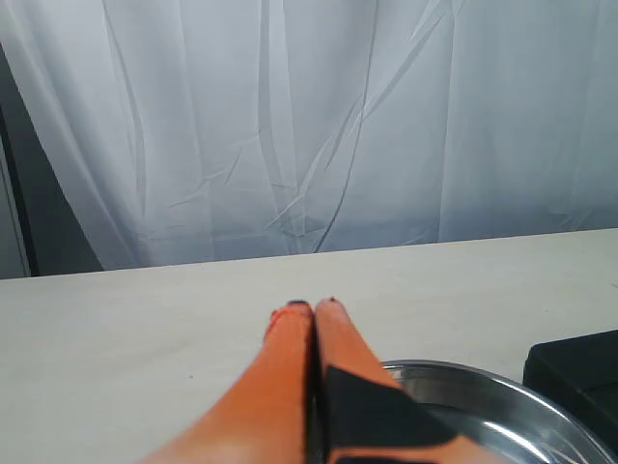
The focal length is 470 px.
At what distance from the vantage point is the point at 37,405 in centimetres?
39.8

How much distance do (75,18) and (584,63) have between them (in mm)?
681

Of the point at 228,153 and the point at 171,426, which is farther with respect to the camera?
the point at 228,153

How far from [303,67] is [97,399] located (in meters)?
0.453

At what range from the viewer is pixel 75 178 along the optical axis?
667mm

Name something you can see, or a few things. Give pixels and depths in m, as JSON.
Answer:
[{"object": "case", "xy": [578, 378], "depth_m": 0.332}]

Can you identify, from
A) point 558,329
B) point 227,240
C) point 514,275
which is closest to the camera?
point 558,329

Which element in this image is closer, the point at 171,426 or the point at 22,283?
the point at 171,426

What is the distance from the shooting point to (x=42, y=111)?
627 mm

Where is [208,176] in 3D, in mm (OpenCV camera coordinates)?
(-142, -49, 679)

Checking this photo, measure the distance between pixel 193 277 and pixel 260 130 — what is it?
0.721 ft

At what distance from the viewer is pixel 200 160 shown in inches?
26.34

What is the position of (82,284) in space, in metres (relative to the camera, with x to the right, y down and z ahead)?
(-0.282, 0.093, 0.602)

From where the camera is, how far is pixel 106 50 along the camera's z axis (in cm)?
60.1

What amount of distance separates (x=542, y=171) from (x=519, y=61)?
0.175 meters

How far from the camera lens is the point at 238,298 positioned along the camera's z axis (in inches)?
21.73

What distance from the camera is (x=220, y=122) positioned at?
65.1 cm

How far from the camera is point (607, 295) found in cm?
53.1
